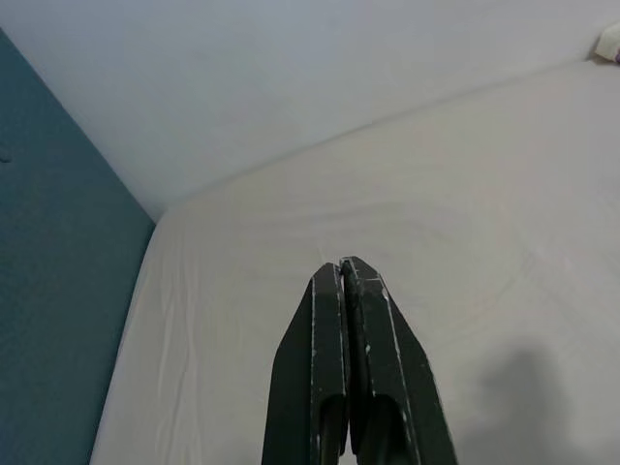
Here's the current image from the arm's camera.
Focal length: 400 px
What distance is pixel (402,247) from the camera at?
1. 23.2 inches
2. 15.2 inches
1
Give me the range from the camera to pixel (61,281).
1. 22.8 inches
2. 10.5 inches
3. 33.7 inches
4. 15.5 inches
1
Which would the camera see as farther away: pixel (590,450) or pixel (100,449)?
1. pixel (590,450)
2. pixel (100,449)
2
